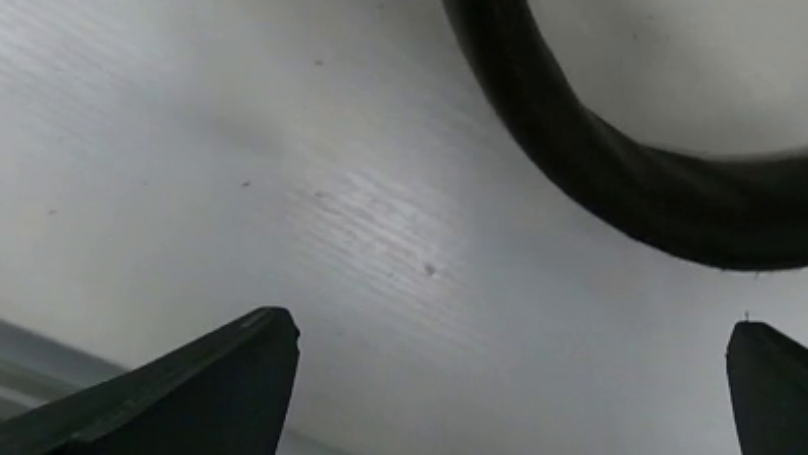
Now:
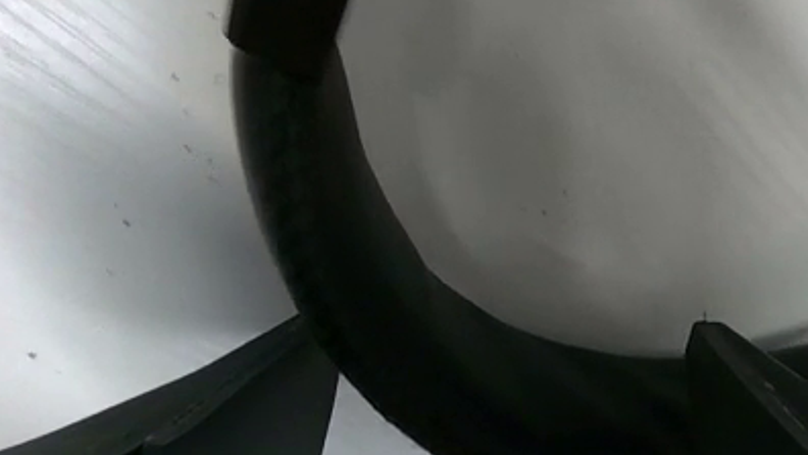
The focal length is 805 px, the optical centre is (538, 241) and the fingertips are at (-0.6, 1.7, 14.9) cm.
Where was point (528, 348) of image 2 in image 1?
[654, 157]
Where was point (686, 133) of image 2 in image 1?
out of view
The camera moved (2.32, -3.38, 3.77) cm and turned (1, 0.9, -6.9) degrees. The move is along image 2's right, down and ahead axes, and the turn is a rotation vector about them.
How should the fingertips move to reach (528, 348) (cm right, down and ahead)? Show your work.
Same point in image 1: (654, 157)
Lens distortion: small
Without the rotation = (654, 157) rotated by (-1, -0.9, 6.9) degrees = (649, 185)
Shift in y = 185 - 348 = -163 px
Pixels from centre = 185 - 241 = -56 px
Depth = (focal length * move down - pixels from centre * move ahead) / shift = (805 * (-3.38) - (-56) * 3.77) / (-163) = (-2720.9 - (-211.12)) / (-163) = -2509.78 / (-163) = 15.4 cm
Right of the camera = (x - centre x) * depth / focal length = (528 - 538) * 15.4 / 805 = -0.2 cm
Down from the camera = (y - centre y) * depth / focal length = (348 - 241) * 15.4 / 805 = 2.0 cm
Offset = (right, down, depth) - fingertips = (-0.2, 2.0, 15.4) - (-0.6, 1.7, 14.9) = (0.4, 0.3, 0.5) cm
Is that point where the fingertips would close? yes
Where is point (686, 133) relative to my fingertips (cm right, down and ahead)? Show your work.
Same point in image 1: out of view, so can't triangulate
Depth ~ 14.7 cm
Right of the camera = (x - centre x) * depth / focal length = (686 - 538) * 14.7 / 805 = 2.7 cm
Down from the camera = (y - centre y) * depth / focal length = (133 - 241) * 14.7 / 805 = -2.0 cm
Offset = (right, down, depth) - fingertips = (2.7, -2.0, 14.7) - (-0.6, 1.7, 14.9) = (3.3, -3.7, -0.2) cm
Is that point where the fingertips would close? no
